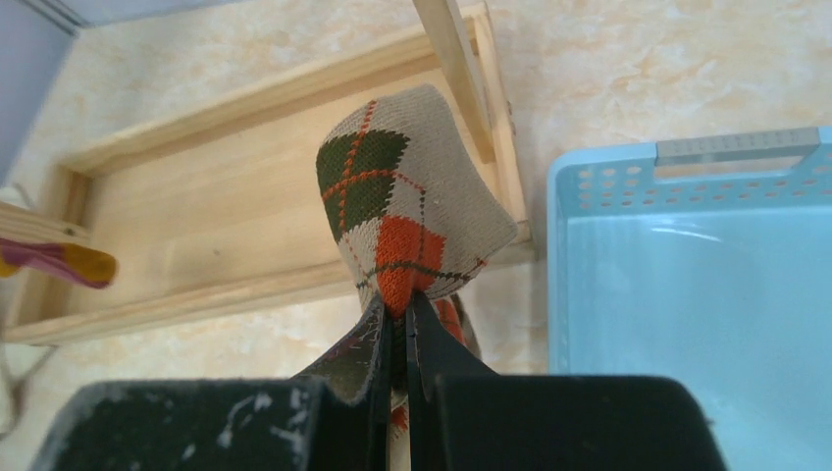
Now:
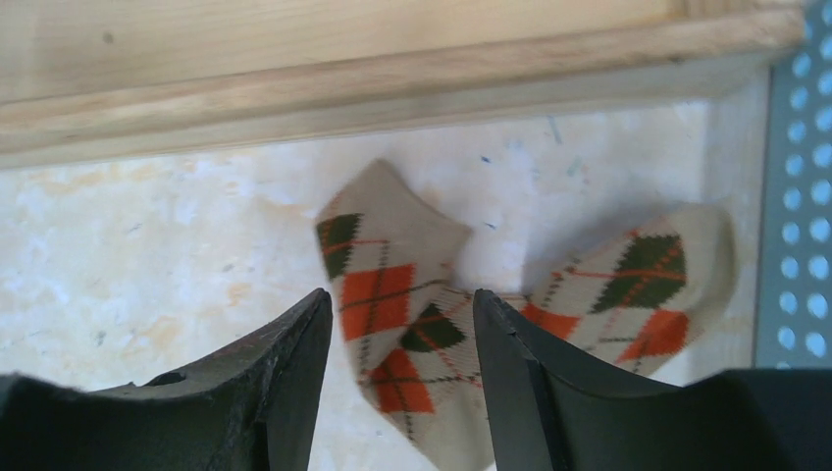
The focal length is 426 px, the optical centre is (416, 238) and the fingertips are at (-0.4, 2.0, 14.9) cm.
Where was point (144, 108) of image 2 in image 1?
[225, 295]
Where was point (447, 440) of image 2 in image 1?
out of view
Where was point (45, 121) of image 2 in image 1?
[182, 304]
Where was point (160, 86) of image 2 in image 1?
[233, 283]
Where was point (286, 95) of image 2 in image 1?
[286, 285]
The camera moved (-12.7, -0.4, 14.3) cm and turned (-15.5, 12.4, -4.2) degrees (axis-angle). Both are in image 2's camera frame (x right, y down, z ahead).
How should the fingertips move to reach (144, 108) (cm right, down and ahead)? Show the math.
Match in image 1: (225, 295)
Lens distortion: small
Corrected for the turn = (225, 295) rotated by (15.5, -12.4, 4.2) degrees = (99, 159)
Disparity in y = 159 − 108 = 51 px
Pixels from centre = 159 − 238 = -79 px
Depth = (focal length × move down − pixels from centre × move ahead) ÷ disparity = (426 × (-0.4) − (-79) × 14.3) ÷ 51 = (-170.4 − (-1129.7)) ÷ 51 = 959.3 ÷ 51 = 18.8 cm
Right of the camera ≈ -12.2 cm
Down from the camera ≈ -5.8 cm
From the fingertips = (right, down, depth) − fingertips = (-12.2, -5.8, 18.8) − (-0.4, 2.0, 14.9) = (-11.8, -7.8, 3.9) cm
Between the fingers? no
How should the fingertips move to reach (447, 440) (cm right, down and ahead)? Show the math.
Match in image 1: out of view, so can't triangulate
Depth by eye ≈ 20.4 cm
Right of the camera = (x − centre x) × depth ÷ focal length = (447 − 416) × 20.4 ÷ 426 = 1.5 cm
Down from the camera = (y − centre y) × depth ÷ focal length = (440 − 238) × 20.4 ÷ 426 = 9.7 cm
From the fingertips = (right, down, depth) − fingertips = (1.5, 9.7, 20.4) − (-0.4, 2.0, 14.9) = (1.9, 7.7, 5.5) cm
Between the fingers? no
